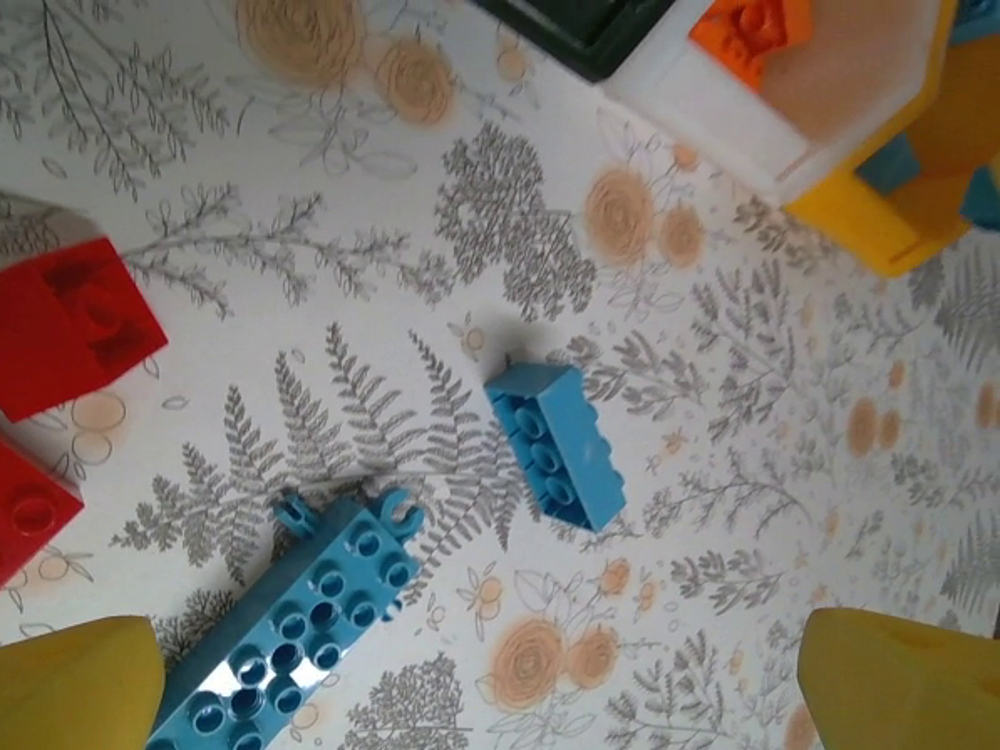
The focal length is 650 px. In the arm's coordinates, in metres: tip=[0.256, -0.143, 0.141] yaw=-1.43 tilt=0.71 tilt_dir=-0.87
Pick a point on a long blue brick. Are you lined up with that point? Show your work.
Long blue brick: pixel (280, 645)
Spot straight below the gripper: (230, 485)
Offset right in the image ≈ 0.008 m
Offset up in the image ≈ -0.047 m
Image right, in the arm's axes = (cos(yaw), sin(yaw)) = (cos(-1.43), sin(-1.43)) = (0.140, -0.990)
Image up, in the arm's axes = (-sin(yaw), cos(yaw)) = (0.990, 0.140)
Move = offset right × image right + offset up × image up = 0.008 × (0.140, -0.990) + (-0.047) × (0.990, 0.140) = (-0.045, -0.015) m
Target = tip + move = (0.256, -0.143) + (-0.045, -0.015) = (0.211, -0.158) m
Length of the move = √((-0.045)² + (-0.015)²) = 0.047 m
Lined up (within 0.02 m)? 0.047 ≥ 0.02, so no
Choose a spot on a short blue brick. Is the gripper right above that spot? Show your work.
Short blue brick: pixel (556, 442)
Spot straight below the gripper: (230, 485)
Offset right in the image ≈ 0.104 m
Offset up in the image ≈ 0.005 m
Image right, in the arm's axes = (cos(yaw), sin(yaw)) = (cos(-1.43), sin(-1.43)) = (0.140, -0.990)
Image up, in the arm's axes = (-sin(yaw), cos(yaw)) = (0.990, 0.140)
Move = offset right × image right + offset up × image up = 0.104 × (0.140, -0.990) + 0.005 × (0.990, 0.140) = (0.020, -0.102) m
Target = tip + move = (0.256, -0.143) + (0.020, -0.102) = (0.276, -0.245) m
Length of the move = √(0.020² + (-0.102)²) = 0.104 m
Lined up (within 0.02 m)? 0.104 ≥ 0.02, so no
